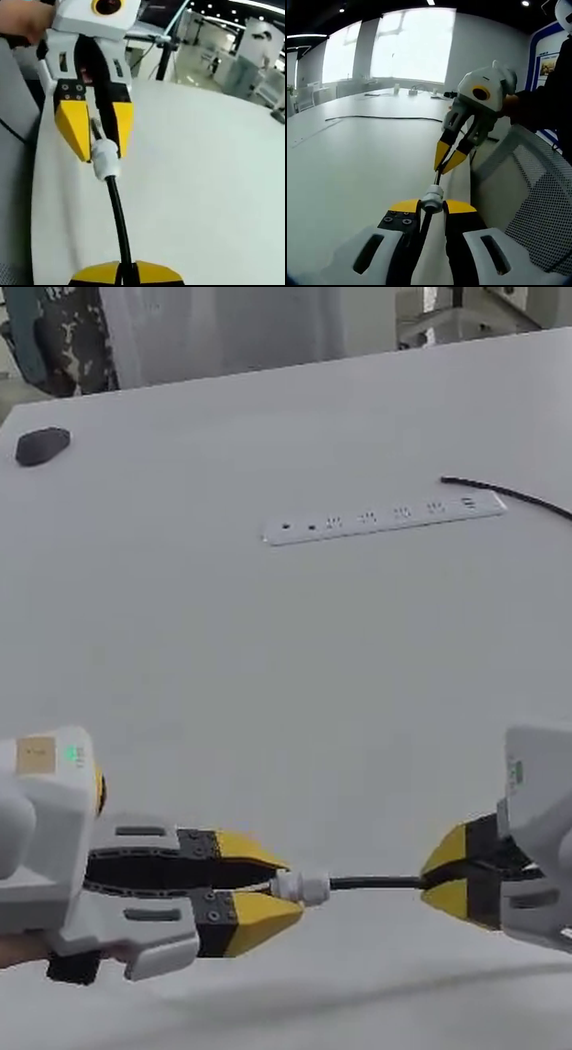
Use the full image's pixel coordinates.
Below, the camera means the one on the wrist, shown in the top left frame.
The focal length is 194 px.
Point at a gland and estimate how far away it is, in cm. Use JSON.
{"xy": [105, 159], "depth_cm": 14.4}
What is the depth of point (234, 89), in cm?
281.2
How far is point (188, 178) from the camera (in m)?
0.279
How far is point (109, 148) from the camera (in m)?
0.148
